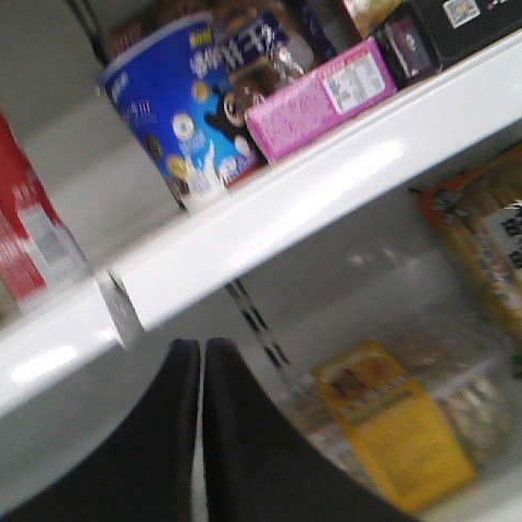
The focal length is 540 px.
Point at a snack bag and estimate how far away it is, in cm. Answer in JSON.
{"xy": [489, 212], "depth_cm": 52.9}
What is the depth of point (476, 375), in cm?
41.8
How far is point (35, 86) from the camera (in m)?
0.613
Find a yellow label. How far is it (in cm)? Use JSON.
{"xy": [397, 432], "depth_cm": 41.5}
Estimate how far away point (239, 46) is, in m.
0.501
